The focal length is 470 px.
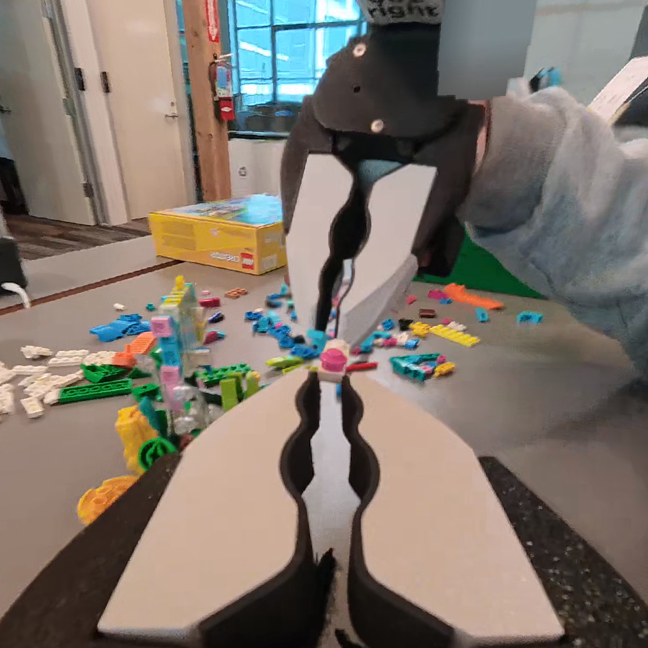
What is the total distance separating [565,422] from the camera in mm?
318

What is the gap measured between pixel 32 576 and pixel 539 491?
0.26 metres

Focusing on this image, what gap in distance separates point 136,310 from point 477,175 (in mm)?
369

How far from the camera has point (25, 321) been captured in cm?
47.2

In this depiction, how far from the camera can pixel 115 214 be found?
4.67 m

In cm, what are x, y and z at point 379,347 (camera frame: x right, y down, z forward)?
(5.0, 2.6, 43.5)

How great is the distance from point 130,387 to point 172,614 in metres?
0.31

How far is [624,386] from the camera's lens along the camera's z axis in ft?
1.21

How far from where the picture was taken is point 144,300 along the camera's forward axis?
537mm

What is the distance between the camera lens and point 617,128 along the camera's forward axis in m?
3.31

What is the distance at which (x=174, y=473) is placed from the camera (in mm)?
86

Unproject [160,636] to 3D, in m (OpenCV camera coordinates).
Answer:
(-0.022, 0.042, 0.056)

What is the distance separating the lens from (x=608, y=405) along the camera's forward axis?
342 millimetres

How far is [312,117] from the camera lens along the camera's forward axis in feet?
0.83

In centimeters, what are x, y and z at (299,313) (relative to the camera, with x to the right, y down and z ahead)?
(-1.2, -0.2, 22.8)
